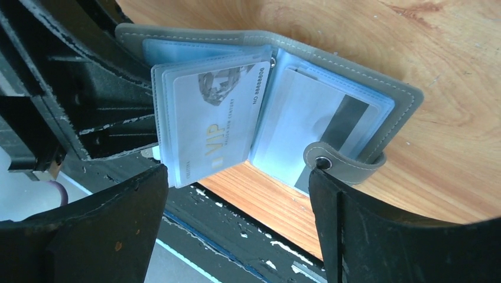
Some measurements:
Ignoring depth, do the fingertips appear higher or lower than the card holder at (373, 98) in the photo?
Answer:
lower
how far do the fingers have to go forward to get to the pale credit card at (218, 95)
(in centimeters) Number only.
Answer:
1.9
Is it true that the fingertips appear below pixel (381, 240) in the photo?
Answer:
no
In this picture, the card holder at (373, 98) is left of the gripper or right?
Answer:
right
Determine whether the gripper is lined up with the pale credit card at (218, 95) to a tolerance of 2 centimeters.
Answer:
no
